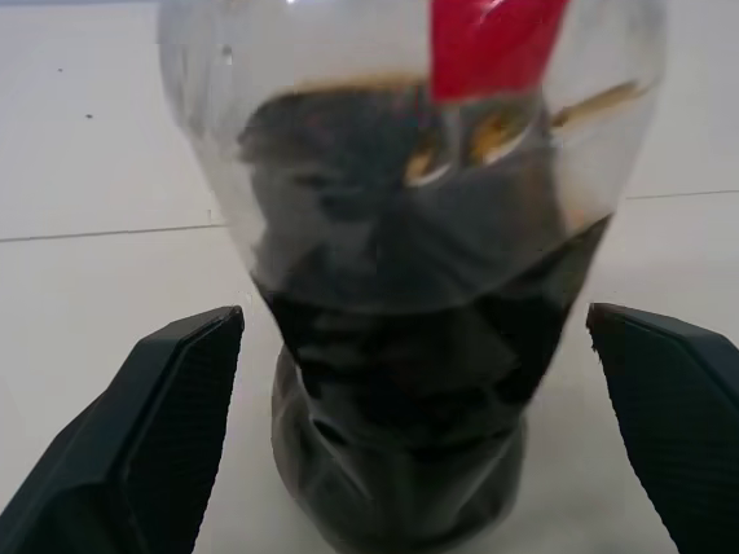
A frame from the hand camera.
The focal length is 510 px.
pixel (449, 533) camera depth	101 mm
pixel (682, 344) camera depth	74 mm
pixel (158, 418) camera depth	65 mm
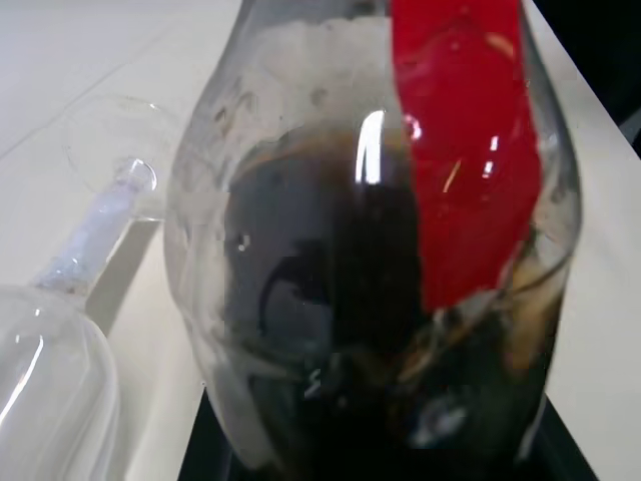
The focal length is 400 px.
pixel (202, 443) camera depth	65 mm
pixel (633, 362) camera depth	158 mm
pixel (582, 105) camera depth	248 mm
